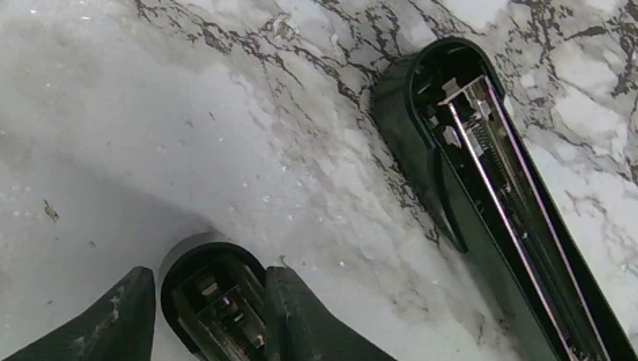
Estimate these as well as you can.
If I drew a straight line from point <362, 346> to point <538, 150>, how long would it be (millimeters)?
131mm

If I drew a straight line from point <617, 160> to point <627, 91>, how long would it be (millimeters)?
23mm

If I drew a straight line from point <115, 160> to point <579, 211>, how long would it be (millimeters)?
156mm

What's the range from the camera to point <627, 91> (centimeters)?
21.1cm

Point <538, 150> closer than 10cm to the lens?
No

